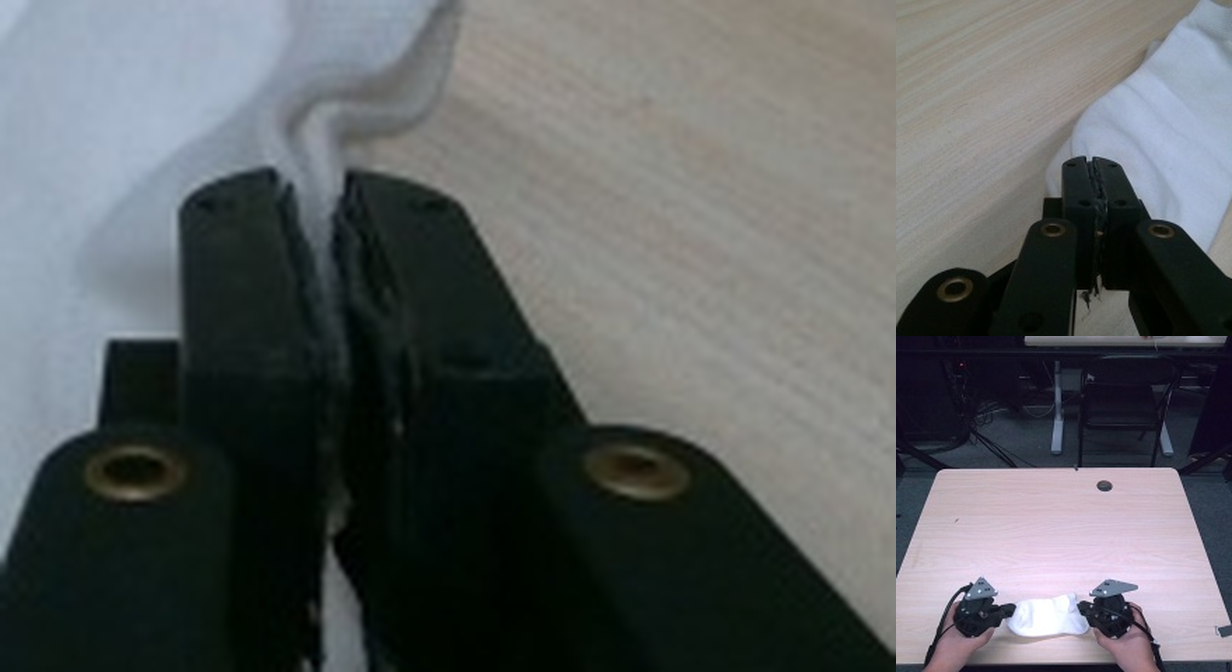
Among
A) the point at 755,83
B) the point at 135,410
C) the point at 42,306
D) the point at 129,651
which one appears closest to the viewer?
the point at 129,651

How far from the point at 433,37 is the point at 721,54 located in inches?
2.50

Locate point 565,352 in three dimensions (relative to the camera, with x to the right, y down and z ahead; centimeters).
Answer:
(1.3, 0.2, 15.6)

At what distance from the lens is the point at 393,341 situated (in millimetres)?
82

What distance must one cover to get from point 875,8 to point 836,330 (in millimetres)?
47

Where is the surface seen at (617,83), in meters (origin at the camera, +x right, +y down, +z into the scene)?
(0.022, -0.034, 0.170)

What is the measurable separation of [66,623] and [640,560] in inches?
1.13

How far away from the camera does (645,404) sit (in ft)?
0.505

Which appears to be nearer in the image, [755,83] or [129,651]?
[129,651]

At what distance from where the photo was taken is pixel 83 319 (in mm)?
116

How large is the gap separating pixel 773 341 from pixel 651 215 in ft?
0.068

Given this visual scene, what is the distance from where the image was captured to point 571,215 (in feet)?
0.534

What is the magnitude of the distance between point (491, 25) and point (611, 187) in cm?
2.9

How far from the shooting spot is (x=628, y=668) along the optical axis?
6.3 cm

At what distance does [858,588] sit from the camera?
0.483 feet

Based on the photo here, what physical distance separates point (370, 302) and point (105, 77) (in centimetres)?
5.3

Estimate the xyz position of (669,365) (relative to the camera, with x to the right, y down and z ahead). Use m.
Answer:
(0.025, 0.003, 0.156)

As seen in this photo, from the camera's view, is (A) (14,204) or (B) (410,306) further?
(A) (14,204)

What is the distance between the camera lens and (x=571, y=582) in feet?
0.227

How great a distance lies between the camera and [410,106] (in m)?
0.128

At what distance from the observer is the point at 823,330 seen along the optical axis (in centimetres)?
15.8

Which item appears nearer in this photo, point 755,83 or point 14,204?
point 14,204

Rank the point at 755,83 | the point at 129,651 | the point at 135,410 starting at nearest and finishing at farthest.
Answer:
the point at 129,651
the point at 135,410
the point at 755,83
